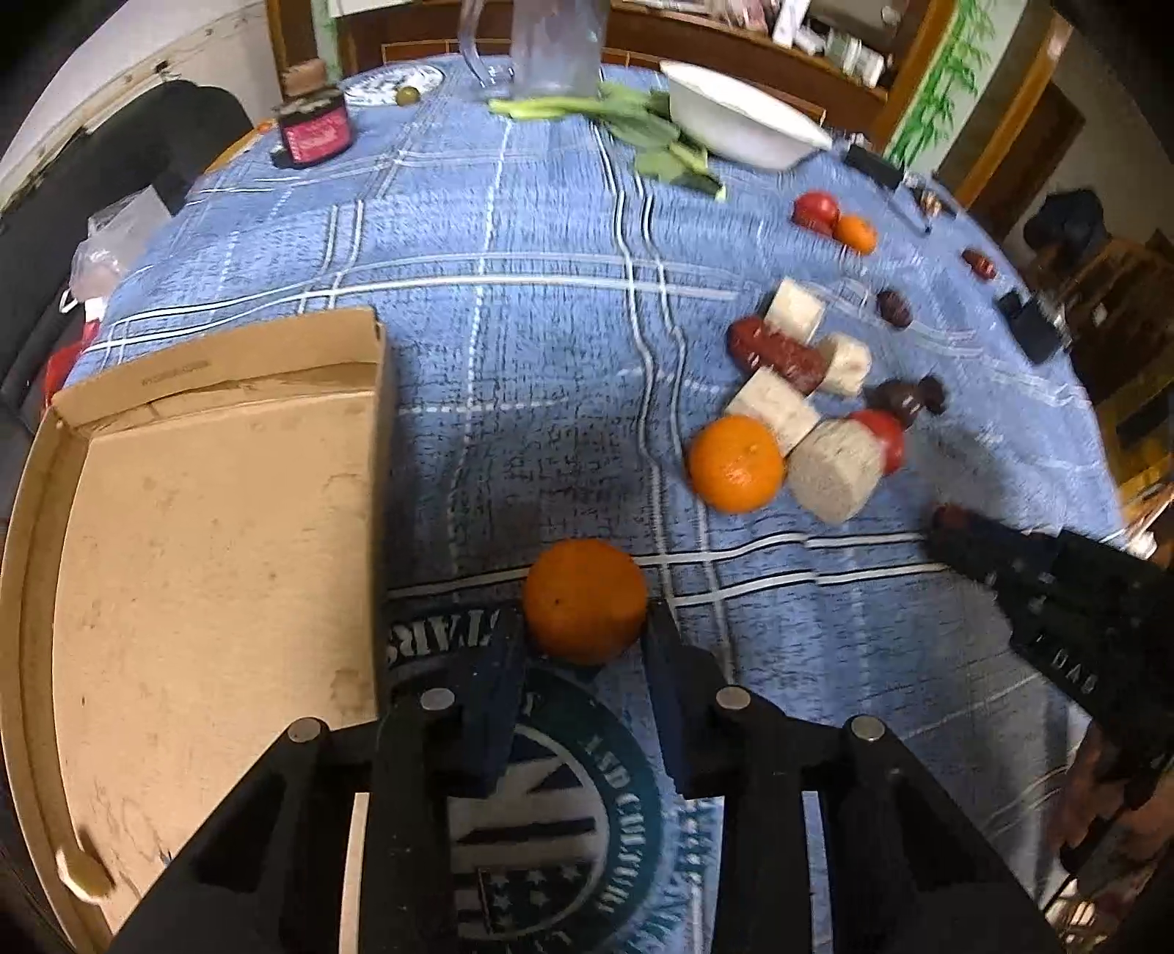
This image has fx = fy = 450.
The orange seen at (585, 594) — how wide is it in reality (cm)? Roughly is fine.
3 cm.

Give me the range from the camera to the white bowl. (in cm) Roughly is fine.
24 cm.

